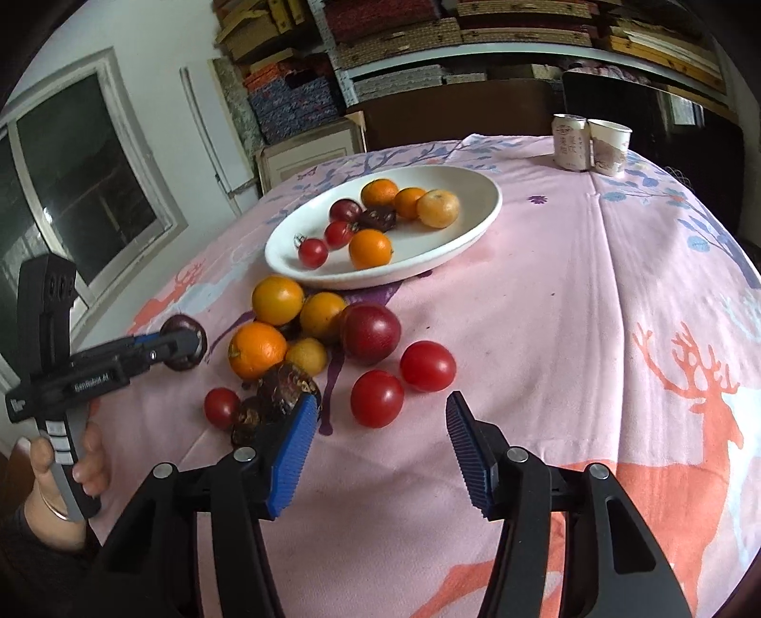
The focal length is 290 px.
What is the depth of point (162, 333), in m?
0.184
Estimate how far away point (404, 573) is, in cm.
9.3
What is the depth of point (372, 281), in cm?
21.4
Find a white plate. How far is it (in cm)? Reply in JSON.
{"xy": [413, 243], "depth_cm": 27.1}
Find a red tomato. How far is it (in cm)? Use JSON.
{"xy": [376, 393], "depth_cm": 14.8}
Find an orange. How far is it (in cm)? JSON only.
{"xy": [257, 346], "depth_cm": 18.2}
